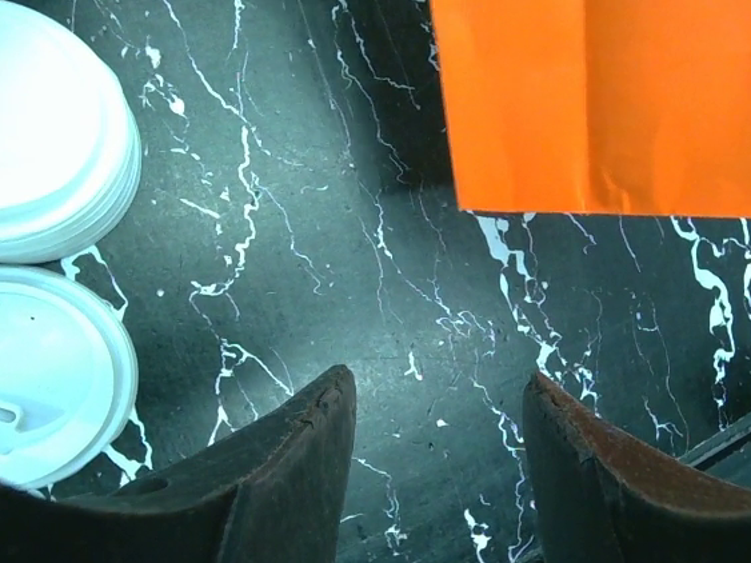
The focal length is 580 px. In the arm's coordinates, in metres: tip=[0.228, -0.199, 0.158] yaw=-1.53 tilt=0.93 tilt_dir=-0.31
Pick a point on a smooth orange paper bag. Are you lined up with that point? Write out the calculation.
Smooth orange paper bag: pixel (650, 100)
Where the gripper would land if it went straight down: (313, 342)
Gap right in the picture ≈ 0.084 m
Gap up in the picture ≈ 0.088 m
Picture right, in the arm's axes = (cos(yaw), sin(yaw)) = (cos(-1.53), sin(-1.53)) = (0.041, -0.999)
Picture up, in the arm's axes = (-sin(yaw), cos(yaw)) = (0.999, 0.041)
Move = gap right × picture right + gap up × picture up = 0.084 × (0.041, -0.999) + 0.088 × (0.999, 0.041) = (0.091, -0.080) m
Target = tip + move = (0.228, -0.199) + (0.091, -0.080) = (0.319, -0.279) m
Length of the move = √(0.091² + (-0.080)²) = 0.121 m
Lined up (within 0.02 m)? 0.121 ≥ 0.02, so no
